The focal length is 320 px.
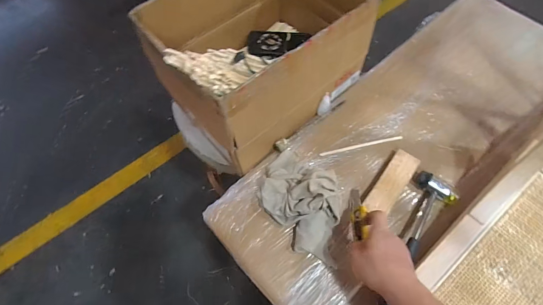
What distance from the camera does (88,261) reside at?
53.44 inches

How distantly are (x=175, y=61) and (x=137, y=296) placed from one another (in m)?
1.154

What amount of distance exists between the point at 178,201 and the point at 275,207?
0.939 m

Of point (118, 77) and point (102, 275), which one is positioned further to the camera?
point (118, 77)

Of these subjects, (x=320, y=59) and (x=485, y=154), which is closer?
(x=320, y=59)

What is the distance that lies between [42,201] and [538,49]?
6.378 feet

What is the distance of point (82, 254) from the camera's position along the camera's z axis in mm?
1370

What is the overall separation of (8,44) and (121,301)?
1.951 m

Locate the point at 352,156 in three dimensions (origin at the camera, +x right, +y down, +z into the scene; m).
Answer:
(0.179, 0.009, 0.704)

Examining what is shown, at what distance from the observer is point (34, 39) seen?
7.259 feet

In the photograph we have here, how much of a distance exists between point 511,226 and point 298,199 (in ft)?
1.216

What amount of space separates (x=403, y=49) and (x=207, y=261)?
1.082 m

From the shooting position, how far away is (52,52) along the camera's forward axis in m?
2.280

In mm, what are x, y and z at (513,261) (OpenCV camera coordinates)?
(406, 183, 532)

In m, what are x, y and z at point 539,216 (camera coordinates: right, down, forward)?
(0.465, 0.110, 0.549)

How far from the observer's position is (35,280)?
1.315 metres

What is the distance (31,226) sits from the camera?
1.446 m

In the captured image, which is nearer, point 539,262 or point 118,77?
point 539,262

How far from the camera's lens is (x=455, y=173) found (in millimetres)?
677

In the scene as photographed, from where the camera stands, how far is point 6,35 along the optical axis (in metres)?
2.110

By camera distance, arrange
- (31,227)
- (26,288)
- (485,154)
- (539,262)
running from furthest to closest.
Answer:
(31,227)
(26,288)
(485,154)
(539,262)

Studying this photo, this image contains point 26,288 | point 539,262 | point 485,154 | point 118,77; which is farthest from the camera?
point 118,77

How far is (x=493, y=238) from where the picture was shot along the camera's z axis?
21.54 inches
